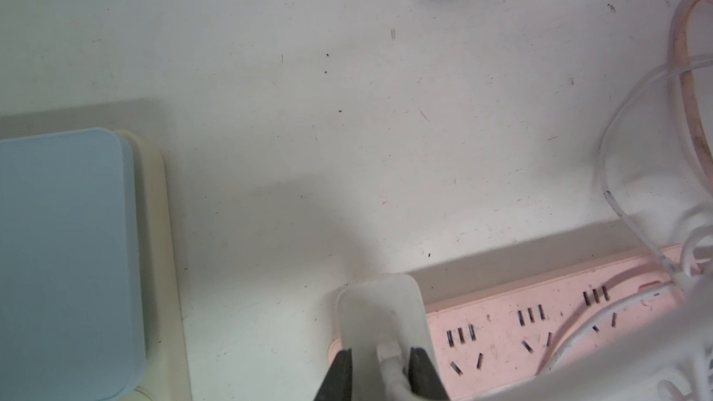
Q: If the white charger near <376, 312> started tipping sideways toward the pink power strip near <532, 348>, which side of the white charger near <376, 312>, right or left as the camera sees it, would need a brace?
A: right
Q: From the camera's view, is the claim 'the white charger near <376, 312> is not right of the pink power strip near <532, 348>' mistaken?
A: no
